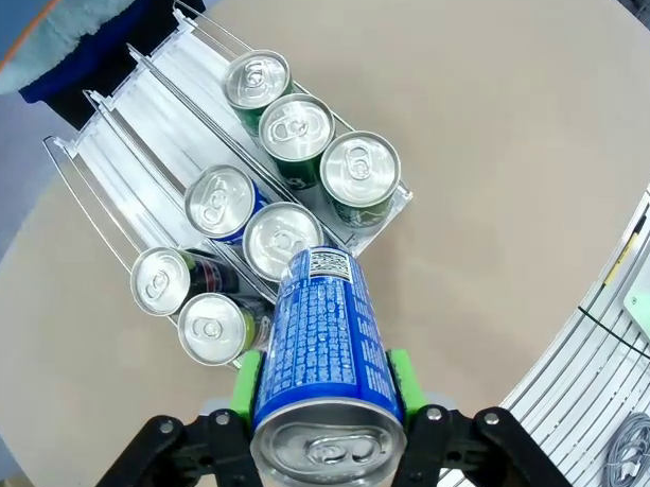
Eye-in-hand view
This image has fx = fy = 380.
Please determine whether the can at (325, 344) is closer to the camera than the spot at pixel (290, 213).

yes

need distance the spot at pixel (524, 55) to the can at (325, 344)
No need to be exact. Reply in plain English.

A string stretched from the spot at pixel (524, 55) to the can at (325, 344) would measure 45 cm.

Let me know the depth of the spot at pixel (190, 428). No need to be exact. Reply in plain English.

From where the picture was taken, the spot at pixel (190, 428) is about 10 cm away.

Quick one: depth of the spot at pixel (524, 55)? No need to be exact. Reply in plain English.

The distance between the lens and the spot at pixel (524, 55) is 39 cm.

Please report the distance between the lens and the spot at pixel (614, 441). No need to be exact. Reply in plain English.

From where the picture was taken, the spot at pixel (614, 441) is about 43 cm away.

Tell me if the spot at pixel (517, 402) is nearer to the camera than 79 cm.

yes

